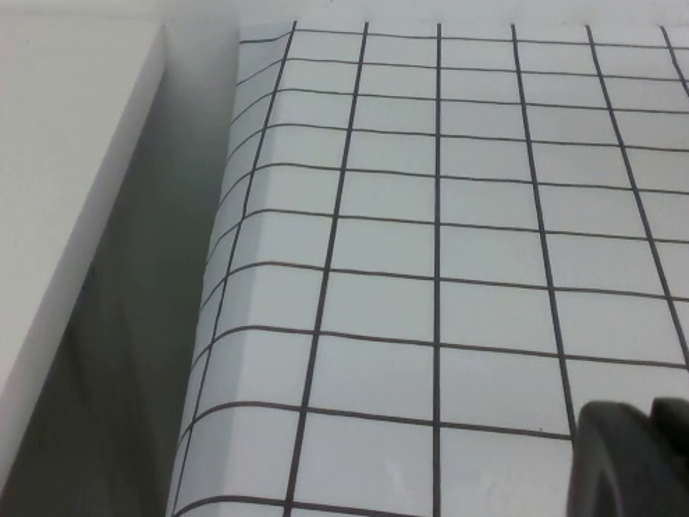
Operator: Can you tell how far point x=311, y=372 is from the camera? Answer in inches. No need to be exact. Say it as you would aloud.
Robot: Twelve inches
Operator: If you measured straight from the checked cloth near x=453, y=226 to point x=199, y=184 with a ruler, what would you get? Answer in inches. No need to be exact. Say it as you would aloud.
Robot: Eleven inches
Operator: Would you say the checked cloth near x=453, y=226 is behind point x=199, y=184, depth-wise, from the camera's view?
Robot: No
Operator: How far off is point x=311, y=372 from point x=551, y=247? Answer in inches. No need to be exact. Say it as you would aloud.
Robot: Five inches
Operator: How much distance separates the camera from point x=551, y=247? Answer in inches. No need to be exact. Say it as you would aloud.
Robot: Fourteen inches
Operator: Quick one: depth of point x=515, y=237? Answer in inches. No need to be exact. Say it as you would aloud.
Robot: Fifteen inches
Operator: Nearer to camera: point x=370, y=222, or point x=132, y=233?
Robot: Point x=370, y=222
